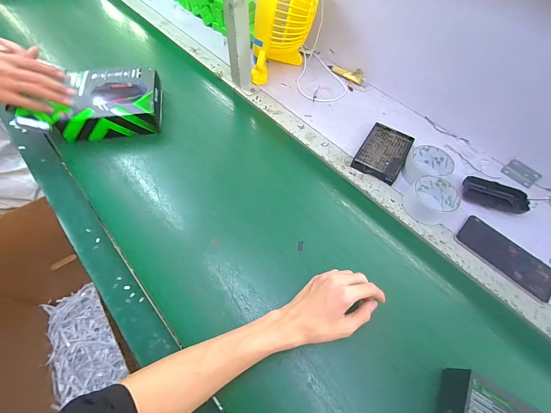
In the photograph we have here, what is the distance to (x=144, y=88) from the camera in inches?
21.28

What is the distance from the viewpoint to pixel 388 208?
485 millimetres

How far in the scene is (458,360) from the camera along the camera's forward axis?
369 millimetres

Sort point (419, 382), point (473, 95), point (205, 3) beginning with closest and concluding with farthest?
1. point (419, 382)
2. point (473, 95)
3. point (205, 3)

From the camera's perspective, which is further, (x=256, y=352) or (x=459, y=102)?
(x=459, y=102)

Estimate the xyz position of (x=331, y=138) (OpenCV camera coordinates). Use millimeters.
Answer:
(124, -151, 575)

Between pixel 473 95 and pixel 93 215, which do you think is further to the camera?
pixel 473 95

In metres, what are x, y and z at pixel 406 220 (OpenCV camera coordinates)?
(0.240, 0.026, 0.473)

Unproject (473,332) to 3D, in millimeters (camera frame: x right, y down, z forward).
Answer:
(297, 189, 387)

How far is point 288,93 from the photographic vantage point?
0.646m

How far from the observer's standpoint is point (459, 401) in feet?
0.979

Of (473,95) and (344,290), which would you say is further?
(473,95)

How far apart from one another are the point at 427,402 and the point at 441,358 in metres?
0.065

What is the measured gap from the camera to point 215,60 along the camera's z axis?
69.2cm

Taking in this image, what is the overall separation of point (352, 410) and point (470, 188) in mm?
425

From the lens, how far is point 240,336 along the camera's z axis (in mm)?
321

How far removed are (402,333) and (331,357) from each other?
113 millimetres

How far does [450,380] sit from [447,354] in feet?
0.178

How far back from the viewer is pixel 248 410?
33.1cm

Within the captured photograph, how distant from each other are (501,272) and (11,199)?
1125mm

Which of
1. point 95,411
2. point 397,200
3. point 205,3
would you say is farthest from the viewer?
point 205,3

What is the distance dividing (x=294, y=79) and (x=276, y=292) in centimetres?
54.0

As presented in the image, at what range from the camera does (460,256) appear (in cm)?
44.3
